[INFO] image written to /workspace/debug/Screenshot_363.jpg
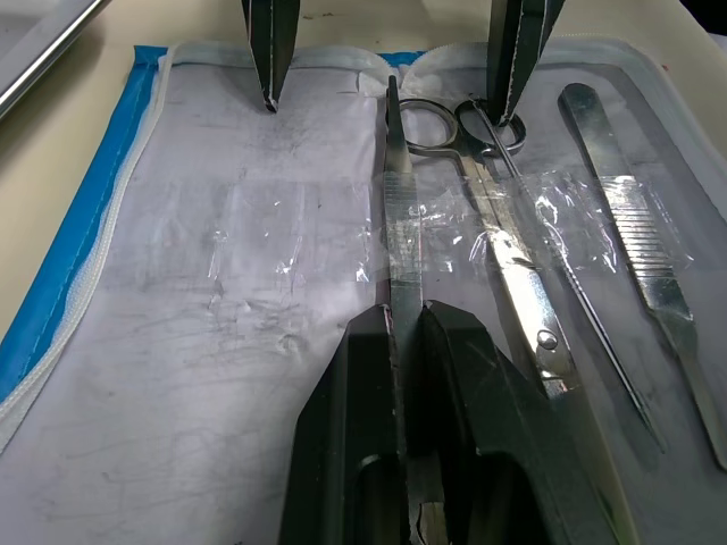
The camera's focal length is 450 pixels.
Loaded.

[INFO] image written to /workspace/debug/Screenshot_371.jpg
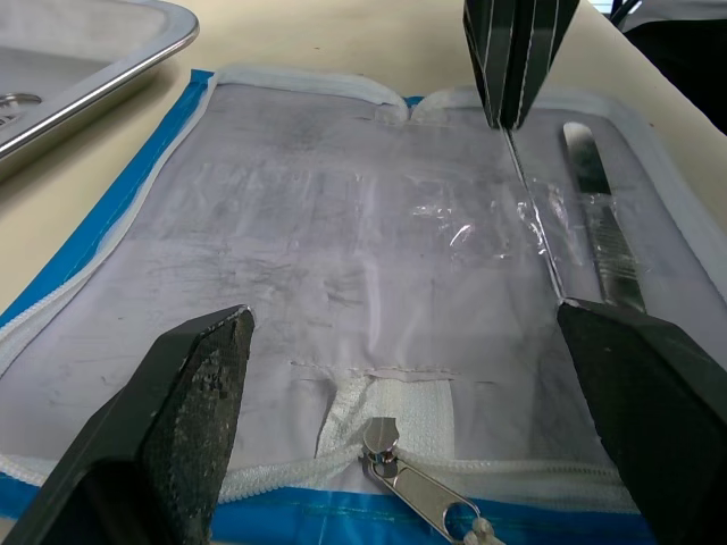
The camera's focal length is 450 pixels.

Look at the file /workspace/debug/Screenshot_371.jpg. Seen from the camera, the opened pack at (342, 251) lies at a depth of 13.0 cm.
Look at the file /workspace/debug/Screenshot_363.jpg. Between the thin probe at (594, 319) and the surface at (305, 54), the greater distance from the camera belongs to the surface at (305, 54).
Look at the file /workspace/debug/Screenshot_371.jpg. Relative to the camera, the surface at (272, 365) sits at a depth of 10.6 cm.
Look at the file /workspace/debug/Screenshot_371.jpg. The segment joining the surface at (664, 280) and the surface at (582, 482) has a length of 6.5 cm.
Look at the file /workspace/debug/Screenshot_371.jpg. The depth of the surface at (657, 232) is 13.5 cm.
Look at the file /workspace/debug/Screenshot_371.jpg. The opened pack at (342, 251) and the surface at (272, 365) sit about 4.0 cm from each other.
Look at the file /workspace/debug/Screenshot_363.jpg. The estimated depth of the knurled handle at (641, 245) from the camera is 11.6 cm.
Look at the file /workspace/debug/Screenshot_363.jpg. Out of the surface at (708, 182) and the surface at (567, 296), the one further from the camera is the surface at (708, 182).
